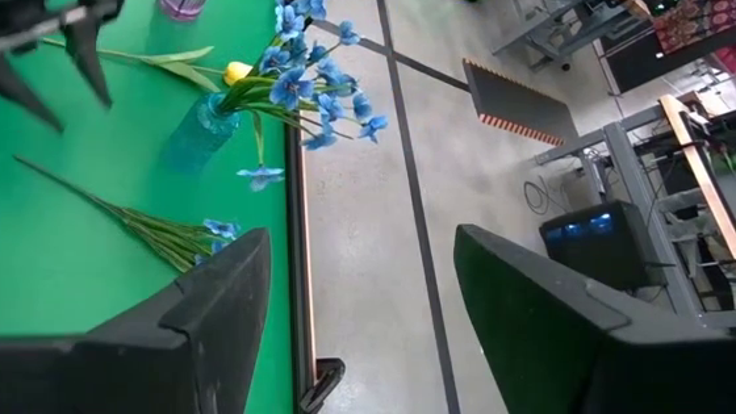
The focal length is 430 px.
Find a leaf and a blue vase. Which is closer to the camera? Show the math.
Leaf: pixel (178, 67), depth ≈ 59.1 cm
Blue vase: pixel (207, 126), depth ≈ 46.5 cm
Depths: 46.5 < 59.1
Answer: blue vase
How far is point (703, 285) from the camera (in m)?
2.23
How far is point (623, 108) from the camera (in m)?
4.25
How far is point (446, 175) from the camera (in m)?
2.31
